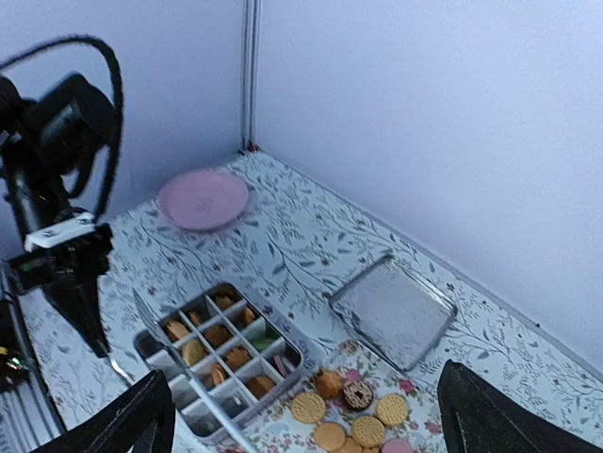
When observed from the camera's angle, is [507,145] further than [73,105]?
Yes

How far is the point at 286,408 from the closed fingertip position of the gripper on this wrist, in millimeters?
361

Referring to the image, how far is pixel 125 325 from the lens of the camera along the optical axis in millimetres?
455

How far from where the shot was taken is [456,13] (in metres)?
0.40

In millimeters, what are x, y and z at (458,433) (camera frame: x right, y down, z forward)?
(50, 67, 79)

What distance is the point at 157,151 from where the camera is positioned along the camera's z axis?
0.71 meters

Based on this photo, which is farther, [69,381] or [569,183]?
[569,183]

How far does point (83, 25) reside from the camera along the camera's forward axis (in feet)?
1.35

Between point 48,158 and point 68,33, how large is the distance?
0.41m

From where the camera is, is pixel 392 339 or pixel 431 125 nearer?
pixel 392 339

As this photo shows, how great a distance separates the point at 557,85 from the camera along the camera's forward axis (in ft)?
1.14

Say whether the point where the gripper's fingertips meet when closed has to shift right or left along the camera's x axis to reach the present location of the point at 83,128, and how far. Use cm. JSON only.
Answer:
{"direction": "left", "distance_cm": 16.9}

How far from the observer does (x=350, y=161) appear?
70.7cm

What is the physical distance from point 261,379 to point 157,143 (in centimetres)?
57.2

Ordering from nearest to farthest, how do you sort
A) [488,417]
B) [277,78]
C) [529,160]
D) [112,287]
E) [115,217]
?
1. [488,417]
2. [529,160]
3. [112,287]
4. [115,217]
5. [277,78]

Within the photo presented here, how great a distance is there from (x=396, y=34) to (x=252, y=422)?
65.9 cm

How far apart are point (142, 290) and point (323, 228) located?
37.7 centimetres

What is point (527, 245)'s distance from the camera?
49.6 cm

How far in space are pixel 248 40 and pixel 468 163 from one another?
0.59 meters

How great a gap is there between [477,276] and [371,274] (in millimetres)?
237

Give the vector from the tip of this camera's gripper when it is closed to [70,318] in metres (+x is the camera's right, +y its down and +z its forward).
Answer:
(-0.192, 0.025, 0.115)

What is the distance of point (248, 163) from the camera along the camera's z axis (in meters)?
0.82

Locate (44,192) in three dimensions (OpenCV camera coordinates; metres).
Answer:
(-0.214, -0.026, 0.207)

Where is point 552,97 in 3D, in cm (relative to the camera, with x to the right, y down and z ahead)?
(38.4, -19.4, 36.3)

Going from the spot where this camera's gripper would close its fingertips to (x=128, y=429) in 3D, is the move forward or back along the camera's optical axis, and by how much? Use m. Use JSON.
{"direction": "back", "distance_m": 0.028}

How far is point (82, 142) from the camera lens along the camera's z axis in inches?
8.12

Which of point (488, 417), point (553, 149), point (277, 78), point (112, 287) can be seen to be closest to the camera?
point (488, 417)
